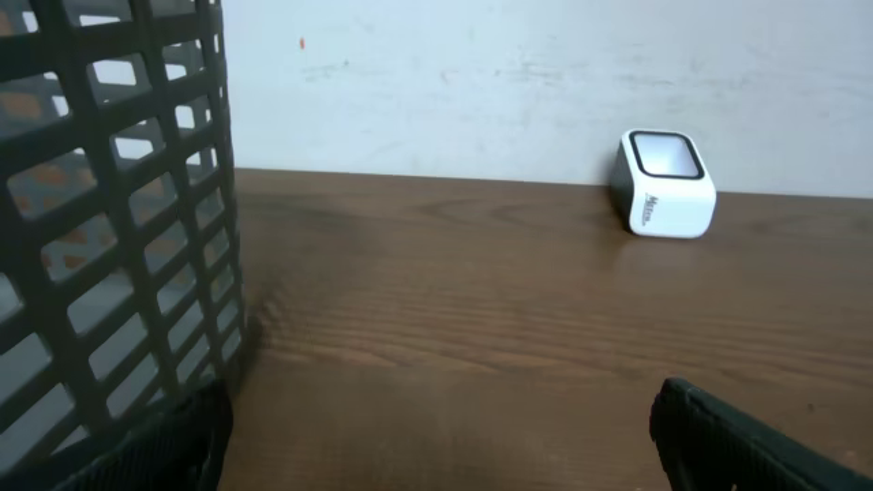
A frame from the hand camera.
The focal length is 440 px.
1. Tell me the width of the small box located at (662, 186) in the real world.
116 mm
